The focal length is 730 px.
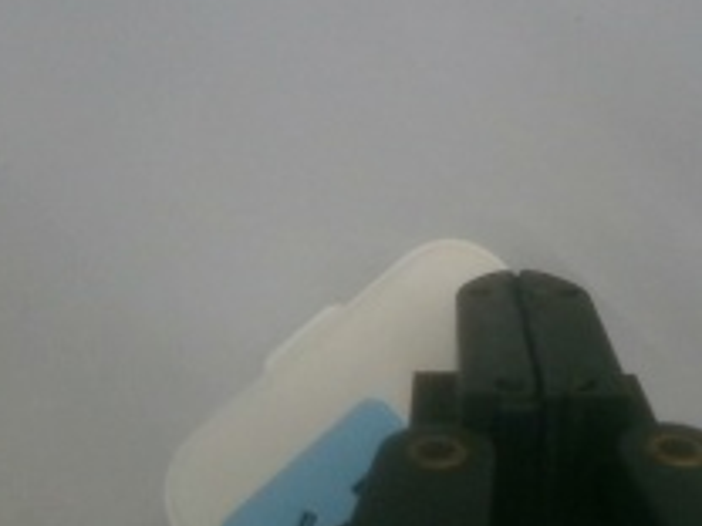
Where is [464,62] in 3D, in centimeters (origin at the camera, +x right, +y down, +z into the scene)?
(2.7, -4.7, 17.0)

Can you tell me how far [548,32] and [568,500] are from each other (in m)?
0.124

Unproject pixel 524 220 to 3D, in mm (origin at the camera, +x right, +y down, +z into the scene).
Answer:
(38, -9, 157)

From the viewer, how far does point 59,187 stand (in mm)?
173

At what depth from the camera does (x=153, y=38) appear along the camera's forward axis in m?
0.182

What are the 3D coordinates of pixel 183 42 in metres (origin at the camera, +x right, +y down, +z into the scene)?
(-0.038, -0.052, 0.180)

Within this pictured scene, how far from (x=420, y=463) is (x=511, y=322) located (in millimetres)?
28

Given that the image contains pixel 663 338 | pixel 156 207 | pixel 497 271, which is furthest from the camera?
pixel 156 207

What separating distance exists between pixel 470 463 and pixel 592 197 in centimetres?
10.2

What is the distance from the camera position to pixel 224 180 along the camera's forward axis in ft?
0.553

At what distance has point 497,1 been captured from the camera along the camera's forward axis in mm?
173

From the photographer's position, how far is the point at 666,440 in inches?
2.78

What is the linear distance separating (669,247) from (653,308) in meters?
0.014

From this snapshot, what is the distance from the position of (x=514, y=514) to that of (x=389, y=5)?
0.132 metres

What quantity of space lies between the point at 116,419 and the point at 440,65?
105 mm

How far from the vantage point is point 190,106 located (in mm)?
175

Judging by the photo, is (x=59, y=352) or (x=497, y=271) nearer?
(x=497, y=271)

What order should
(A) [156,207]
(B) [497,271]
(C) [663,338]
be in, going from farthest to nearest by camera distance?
(A) [156,207]
(C) [663,338]
(B) [497,271]

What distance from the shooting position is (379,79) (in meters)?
0.171

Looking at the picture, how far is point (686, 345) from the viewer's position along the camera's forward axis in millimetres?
145

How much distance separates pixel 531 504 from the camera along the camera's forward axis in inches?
3.10

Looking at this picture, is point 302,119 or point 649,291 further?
point 302,119

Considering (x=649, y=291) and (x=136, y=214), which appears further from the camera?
(x=136, y=214)
